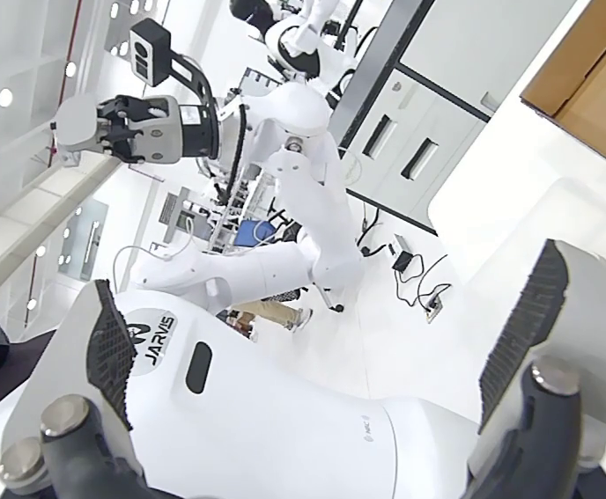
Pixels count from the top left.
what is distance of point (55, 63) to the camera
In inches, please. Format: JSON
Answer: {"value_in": 187.9}
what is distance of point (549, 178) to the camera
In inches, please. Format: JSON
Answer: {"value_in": 24.5}
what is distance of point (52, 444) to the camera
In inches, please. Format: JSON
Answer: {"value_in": 3.2}
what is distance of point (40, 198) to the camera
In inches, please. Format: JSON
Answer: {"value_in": 189.3}
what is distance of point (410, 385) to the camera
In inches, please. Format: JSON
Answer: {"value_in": 82.1}
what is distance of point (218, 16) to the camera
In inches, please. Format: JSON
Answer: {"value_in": 194.5}
